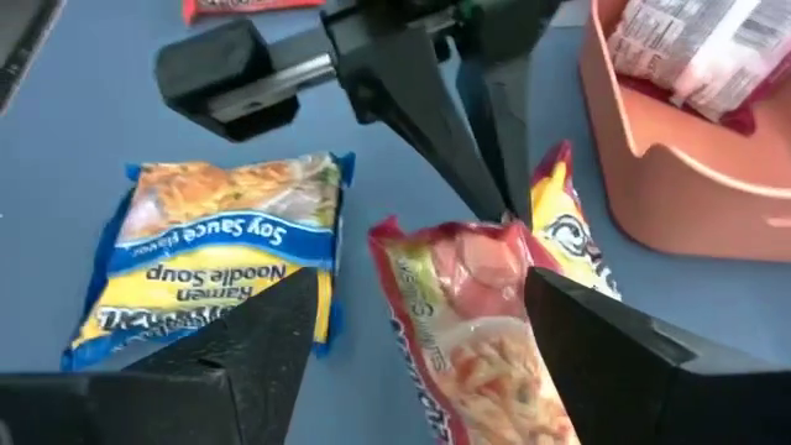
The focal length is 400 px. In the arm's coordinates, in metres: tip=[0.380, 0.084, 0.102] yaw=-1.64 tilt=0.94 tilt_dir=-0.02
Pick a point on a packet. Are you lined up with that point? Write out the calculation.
Packet: pixel (224, 229)
Going straight down, the gripper lands at: (431, 295)
Error right in the picture ≈ -0.102 m
Error up in the picture ≈ 0.065 m
Picture right, in the arm's axes = (cos(yaw), sin(yaw)) = (cos(-1.64), sin(-1.64)) = (-0.069, -0.998)
Picture up, in the arm's axes = (-sin(yaw), cos(yaw)) = (0.998, -0.069)
Move = error right · picture right + error up · picture up = -0.102 · (-0.069, -0.998) + 0.065 · (0.998, -0.069) = (0.072, 0.097) m
Goal = tip + move = (0.380, 0.084) + (0.072, 0.097) = (0.452, 0.181) m
Length of the move = √(0.072² + 0.097²) = 0.121 m
Lined up (within 0.02 m)? 0.121 ≥ 0.02, so no
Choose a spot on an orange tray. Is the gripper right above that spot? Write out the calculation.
Orange tray: pixel (696, 178)
Going straight down, the gripper lands at: (431, 295)
Error right in the picture ≈ 0.109 m
Error up in the picture ≈ 0.057 m
Picture right, in the arm's axes = (cos(yaw), sin(yaw)) = (cos(-1.64), sin(-1.64)) = (-0.069, -0.998)
Picture up, in the arm's axes = (-sin(yaw), cos(yaw)) = (0.998, -0.069)
Move = error right · picture right + error up · picture up = 0.109 · (-0.069, -0.998) + 0.057 · (0.998, -0.069) = (0.049, -0.113) m
Goal = tip + move = (0.380, 0.084) + (0.049, -0.113) = (0.429, -0.029) m
Length of the move = √(0.049² + (-0.113)²) = 0.123 m
Lined up (within 0.02 m)? 0.123 ≥ 0.02, so no
